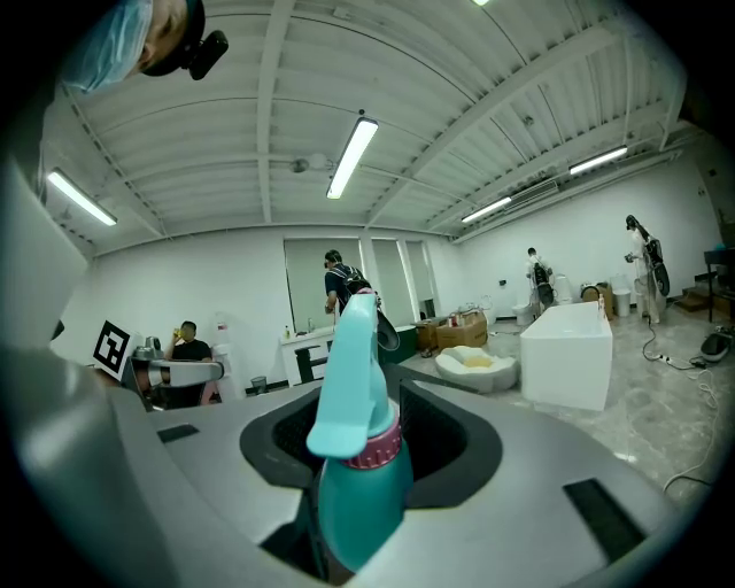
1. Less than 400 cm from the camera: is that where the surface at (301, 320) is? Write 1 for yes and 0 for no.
1
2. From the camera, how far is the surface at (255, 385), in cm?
217.7
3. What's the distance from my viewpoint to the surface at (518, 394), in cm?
121.3
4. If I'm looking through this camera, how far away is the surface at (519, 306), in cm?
330.6
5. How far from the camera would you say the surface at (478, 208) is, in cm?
330.0
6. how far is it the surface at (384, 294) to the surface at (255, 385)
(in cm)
293.1
